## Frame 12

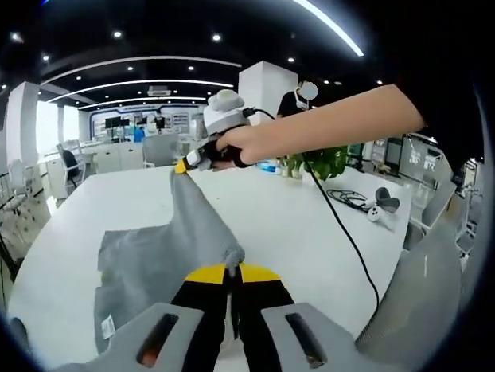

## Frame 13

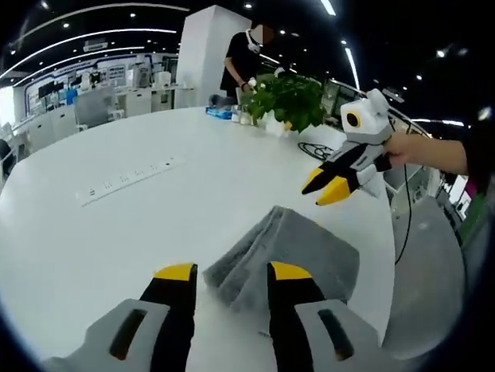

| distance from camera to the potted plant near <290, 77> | 57 centimetres |
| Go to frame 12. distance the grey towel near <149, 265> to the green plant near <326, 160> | 79 centimetres |
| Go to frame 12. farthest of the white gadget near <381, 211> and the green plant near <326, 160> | the green plant |
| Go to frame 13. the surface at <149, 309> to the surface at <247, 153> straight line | 49 centimetres |
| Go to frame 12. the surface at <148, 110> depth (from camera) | 526 centimetres |
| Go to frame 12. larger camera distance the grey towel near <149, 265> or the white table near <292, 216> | the white table |
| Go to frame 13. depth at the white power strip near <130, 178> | 31 centimetres |
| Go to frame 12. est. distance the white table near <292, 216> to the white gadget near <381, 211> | 38 centimetres |
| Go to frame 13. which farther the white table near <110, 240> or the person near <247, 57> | the person |
